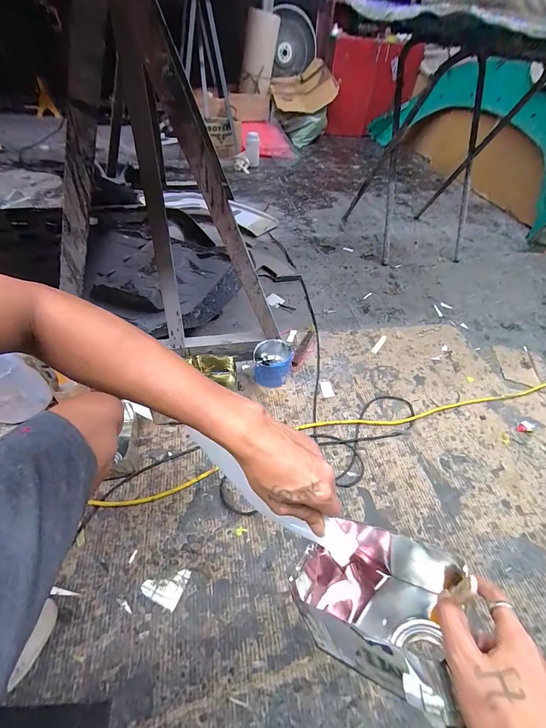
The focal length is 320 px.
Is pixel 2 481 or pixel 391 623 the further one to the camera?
pixel 2 481

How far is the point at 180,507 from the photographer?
734 millimetres

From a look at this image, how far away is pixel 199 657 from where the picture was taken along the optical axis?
0.571 metres

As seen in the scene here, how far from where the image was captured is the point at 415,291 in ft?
4.512

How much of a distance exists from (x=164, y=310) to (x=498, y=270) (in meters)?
1.600

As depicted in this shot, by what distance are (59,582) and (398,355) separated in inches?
42.73

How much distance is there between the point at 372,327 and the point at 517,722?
1.098 meters

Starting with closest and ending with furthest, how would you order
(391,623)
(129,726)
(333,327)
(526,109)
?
(391,623), (129,726), (333,327), (526,109)

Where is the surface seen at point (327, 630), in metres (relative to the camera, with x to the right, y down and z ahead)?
(0.056, 0.274, 0.330)

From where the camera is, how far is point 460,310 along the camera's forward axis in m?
1.311

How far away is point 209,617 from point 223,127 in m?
2.479

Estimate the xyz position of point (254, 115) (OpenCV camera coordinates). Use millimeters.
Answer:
(-133, -1829, 2360)

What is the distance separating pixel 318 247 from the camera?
156.4cm

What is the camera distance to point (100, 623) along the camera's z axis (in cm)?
58.8

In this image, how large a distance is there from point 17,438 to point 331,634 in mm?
505

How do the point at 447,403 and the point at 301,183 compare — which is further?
the point at 301,183

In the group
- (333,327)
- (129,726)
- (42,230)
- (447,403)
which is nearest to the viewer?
(129,726)

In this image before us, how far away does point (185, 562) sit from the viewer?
66.2 centimetres

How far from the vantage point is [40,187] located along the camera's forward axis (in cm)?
177.9

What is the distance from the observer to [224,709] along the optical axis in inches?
20.78

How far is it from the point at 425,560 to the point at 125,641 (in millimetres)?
551

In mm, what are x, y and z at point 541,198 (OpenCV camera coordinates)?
(1456, -897, 1737)

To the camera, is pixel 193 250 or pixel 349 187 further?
pixel 349 187
